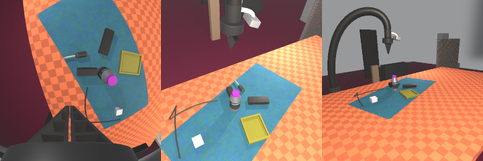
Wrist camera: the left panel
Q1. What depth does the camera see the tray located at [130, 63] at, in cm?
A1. approx. 34.4 centimeters

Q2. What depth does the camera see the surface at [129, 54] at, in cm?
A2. approx. 33.2 centimeters

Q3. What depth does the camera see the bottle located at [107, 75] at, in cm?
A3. approx. 26.5 centimeters

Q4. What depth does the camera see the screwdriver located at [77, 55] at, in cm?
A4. approx. 30.8 centimeters

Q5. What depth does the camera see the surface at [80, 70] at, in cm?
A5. approx. 31.5 centimeters

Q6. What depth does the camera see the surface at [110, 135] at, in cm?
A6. approx. 48.7 centimeters

